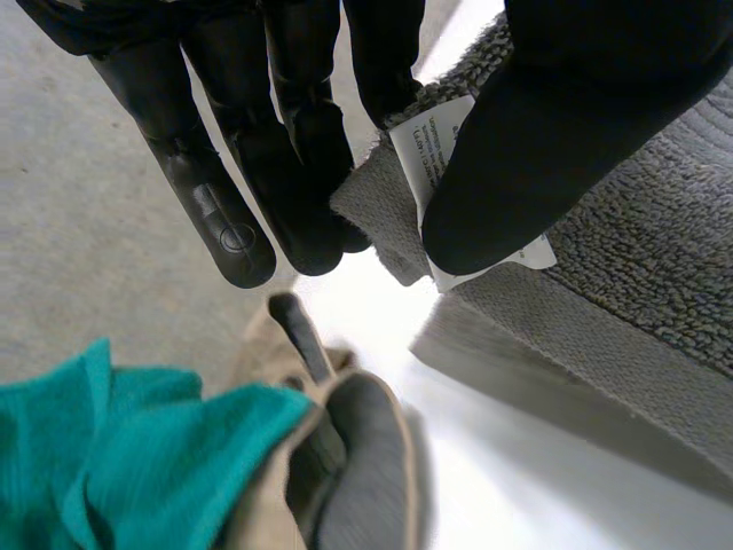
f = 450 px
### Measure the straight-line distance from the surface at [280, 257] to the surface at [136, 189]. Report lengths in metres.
~0.217m

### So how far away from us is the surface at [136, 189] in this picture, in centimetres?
~61.1cm

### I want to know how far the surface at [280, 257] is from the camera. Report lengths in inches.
~27.3in

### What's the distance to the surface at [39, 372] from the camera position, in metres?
~0.597m

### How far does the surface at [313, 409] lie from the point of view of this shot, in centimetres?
~21.6cm

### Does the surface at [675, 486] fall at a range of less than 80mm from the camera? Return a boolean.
False

